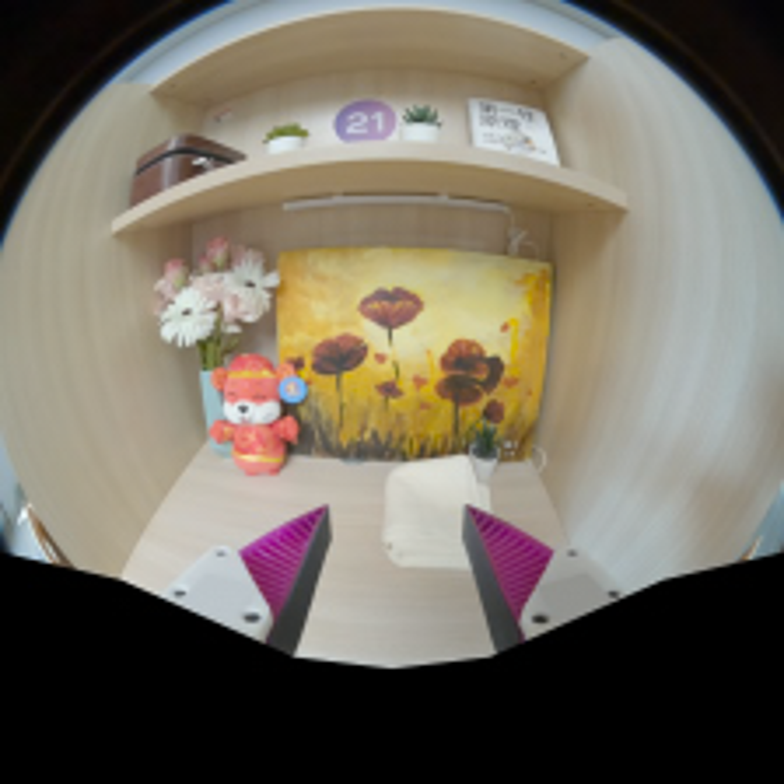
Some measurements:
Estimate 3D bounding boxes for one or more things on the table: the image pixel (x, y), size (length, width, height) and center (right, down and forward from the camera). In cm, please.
white cloth: [425, 502], [17.0, 16.3, 6.3], [7.7, 18.4, 43.5] cm

